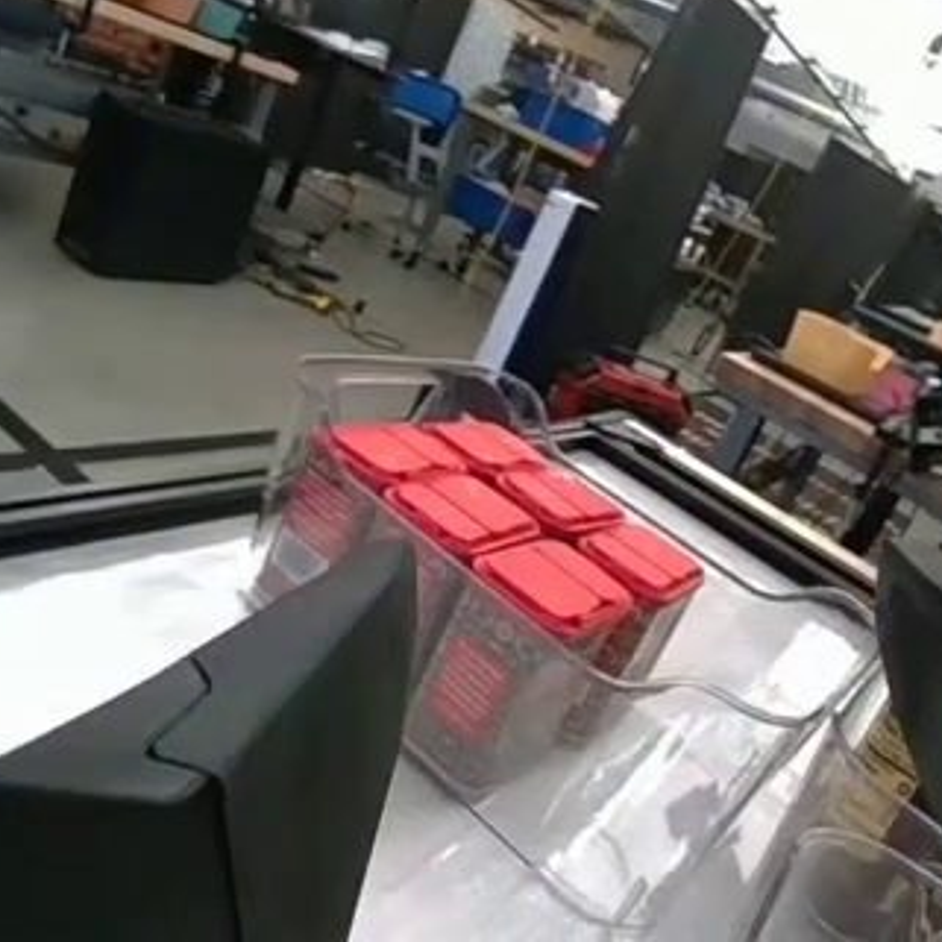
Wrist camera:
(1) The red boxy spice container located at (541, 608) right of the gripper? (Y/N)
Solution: N.
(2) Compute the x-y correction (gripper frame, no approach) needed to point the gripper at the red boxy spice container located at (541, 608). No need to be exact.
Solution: 1 in to the left; 5 in down.
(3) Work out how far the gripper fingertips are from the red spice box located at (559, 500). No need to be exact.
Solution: 13 in.
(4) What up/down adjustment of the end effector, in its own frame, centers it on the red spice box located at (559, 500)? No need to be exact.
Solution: 5 in down.
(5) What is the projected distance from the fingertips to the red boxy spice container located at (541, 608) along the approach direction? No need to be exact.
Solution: 8 in.
